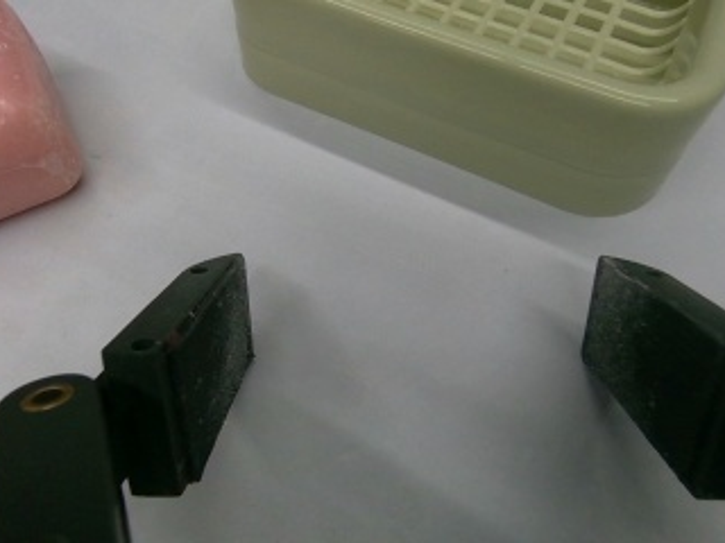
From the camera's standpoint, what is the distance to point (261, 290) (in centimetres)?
11.2

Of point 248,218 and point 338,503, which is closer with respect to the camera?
point 338,503

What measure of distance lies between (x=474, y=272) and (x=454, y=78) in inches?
1.71

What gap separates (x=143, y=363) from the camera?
6.0cm

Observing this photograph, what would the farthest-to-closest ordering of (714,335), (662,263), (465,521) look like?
(662,263) → (465,521) → (714,335)

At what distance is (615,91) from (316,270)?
72 millimetres

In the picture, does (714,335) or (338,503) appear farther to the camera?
(338,503)

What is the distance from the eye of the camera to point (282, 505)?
92mm

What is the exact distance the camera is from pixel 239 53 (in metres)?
0.15

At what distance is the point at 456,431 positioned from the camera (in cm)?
9.7

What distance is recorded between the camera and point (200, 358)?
2.78 inches

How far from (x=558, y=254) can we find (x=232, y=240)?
78 mm

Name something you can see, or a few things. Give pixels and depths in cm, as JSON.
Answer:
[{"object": "dish", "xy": [488, 91], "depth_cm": 10.5}]

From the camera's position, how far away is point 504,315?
109mm

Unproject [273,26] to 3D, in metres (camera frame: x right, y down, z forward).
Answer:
(-0.022, -0.060, 0.120)

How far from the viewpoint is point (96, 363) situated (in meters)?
0.10

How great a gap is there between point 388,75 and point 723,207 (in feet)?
0.30

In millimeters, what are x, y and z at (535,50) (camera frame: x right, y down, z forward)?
(46, -58, 128)
